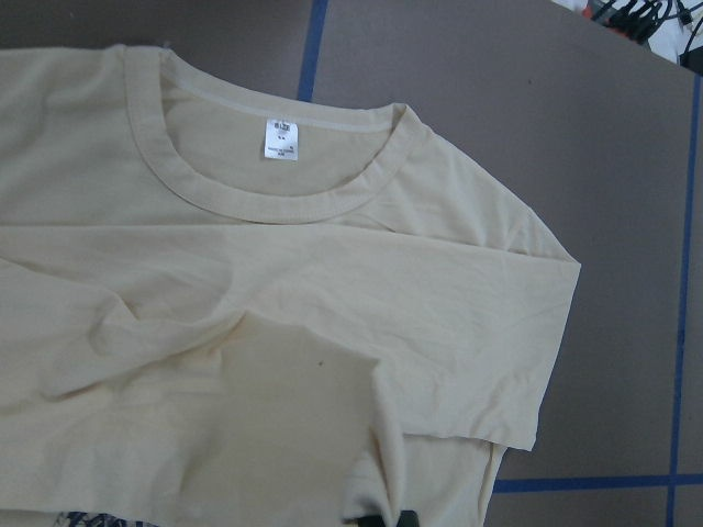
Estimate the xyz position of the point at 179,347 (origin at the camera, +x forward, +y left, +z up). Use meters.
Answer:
(0.287, 0.097, -0.045)

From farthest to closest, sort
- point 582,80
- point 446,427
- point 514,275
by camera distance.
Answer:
point 582,80 > point 514,275 > point 446,427

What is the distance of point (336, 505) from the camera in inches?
7.75

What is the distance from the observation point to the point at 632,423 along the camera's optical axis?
17.41 inches

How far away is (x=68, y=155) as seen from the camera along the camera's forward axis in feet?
0.88

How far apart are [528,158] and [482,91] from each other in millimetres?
65

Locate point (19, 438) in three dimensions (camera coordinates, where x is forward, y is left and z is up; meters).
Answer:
(0.252, 0.165, -0.085)

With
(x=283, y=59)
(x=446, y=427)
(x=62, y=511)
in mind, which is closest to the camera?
(x=62, y=511)

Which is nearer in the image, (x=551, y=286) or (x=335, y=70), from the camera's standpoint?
(x=335, y=70)

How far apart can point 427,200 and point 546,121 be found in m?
0.14

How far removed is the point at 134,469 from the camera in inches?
10.51

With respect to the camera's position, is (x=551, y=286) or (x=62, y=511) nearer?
(x=62, y=511)

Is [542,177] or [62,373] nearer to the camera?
[62,373]

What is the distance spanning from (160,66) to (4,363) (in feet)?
0.58

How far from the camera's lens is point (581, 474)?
16.30 inches

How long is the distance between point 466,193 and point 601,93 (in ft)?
0.59

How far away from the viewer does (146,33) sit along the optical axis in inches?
11.36

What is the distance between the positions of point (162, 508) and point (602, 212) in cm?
39.8

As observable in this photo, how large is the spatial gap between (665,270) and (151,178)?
1.459ft

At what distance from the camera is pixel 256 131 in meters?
0.31

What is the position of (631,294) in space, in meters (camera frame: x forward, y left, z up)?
(0.450, -0.246, -0.025)

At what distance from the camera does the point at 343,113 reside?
0.34 m

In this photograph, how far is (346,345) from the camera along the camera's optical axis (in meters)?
0.33
